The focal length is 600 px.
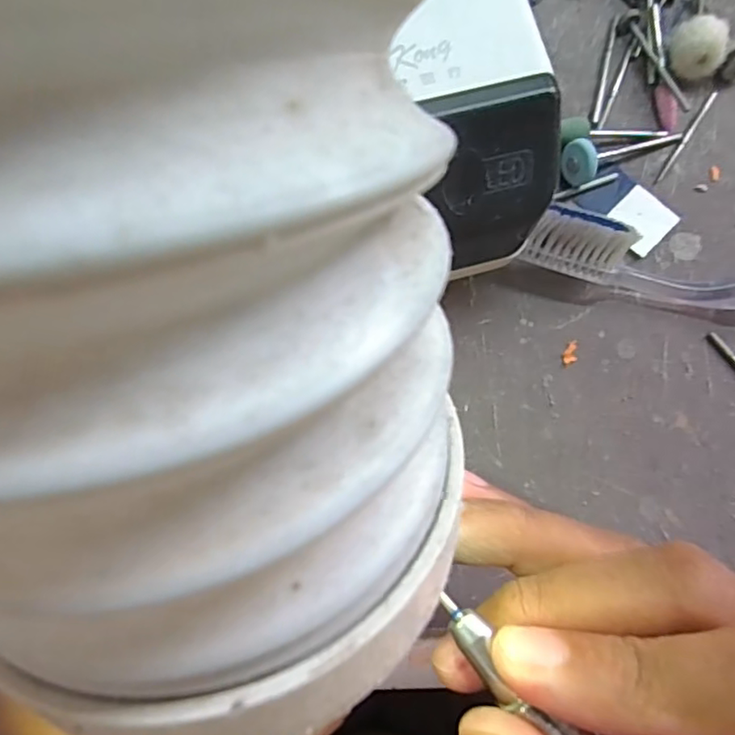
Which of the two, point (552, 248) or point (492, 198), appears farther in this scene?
point (552, 248)

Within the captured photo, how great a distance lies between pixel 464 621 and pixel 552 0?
22.5 centimetres

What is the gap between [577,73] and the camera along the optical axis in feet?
0.742

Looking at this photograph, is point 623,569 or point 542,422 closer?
point 623,569

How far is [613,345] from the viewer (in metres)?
0.204

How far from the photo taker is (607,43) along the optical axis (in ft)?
0.753

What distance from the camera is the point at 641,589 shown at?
0.350 feet

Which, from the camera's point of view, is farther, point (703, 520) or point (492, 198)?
point (703, 520)

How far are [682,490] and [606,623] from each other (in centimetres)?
10.7

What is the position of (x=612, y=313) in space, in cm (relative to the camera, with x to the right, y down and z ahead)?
(8.2, -1.6, 20.6)

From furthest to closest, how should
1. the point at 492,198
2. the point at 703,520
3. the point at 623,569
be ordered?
the point at 703,520 > the point at 492,198 > the point at 623,569

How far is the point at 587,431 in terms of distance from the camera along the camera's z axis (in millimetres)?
196

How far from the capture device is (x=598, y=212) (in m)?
0.214

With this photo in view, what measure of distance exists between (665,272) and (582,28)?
9.6cm

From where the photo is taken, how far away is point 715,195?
220 mm

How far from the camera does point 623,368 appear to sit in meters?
0.202

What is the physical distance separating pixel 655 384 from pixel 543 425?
0.134 ft

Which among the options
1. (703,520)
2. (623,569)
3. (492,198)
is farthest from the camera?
(703,520)

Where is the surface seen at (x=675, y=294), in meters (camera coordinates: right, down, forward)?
(0.103, -0.023, 0.208)

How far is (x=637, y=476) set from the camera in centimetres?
19.4

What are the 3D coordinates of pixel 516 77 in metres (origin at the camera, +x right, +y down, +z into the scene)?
(0.033, -0.065, 0.143)

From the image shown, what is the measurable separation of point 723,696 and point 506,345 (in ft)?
0.415
